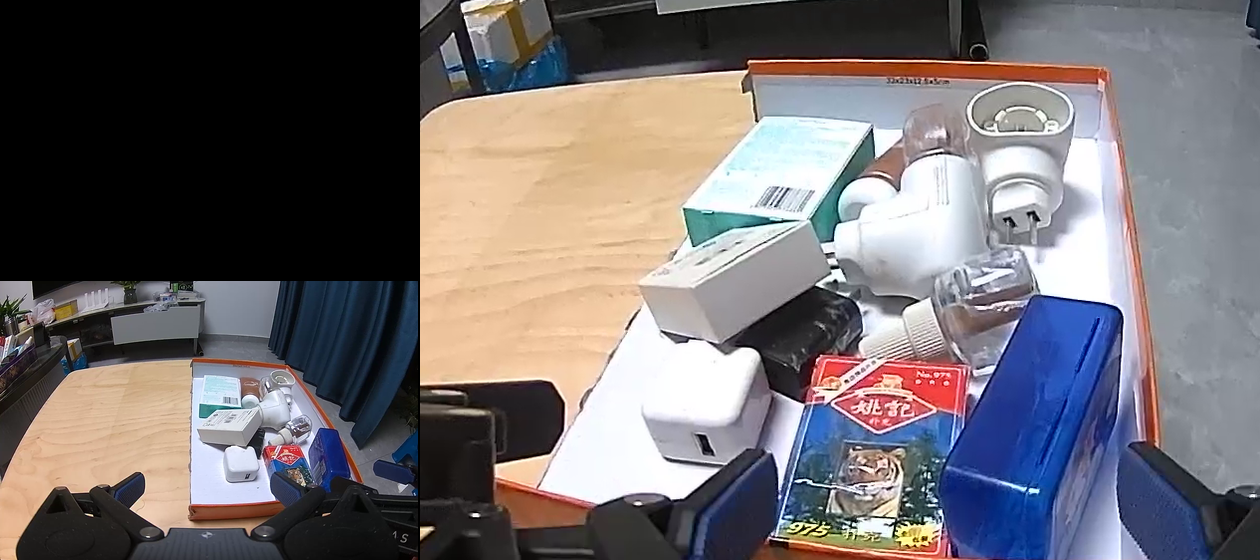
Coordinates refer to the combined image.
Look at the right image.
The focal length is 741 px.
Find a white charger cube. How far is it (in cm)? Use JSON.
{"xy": [705, 404], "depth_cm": 27.6}
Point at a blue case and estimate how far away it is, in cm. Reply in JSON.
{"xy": [1031, 430], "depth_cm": 22.3}
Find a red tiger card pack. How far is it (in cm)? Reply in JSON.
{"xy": [871, 455], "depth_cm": 26.9}
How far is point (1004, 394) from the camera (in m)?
0.236
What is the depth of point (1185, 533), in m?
0.098
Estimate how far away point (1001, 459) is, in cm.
21.5
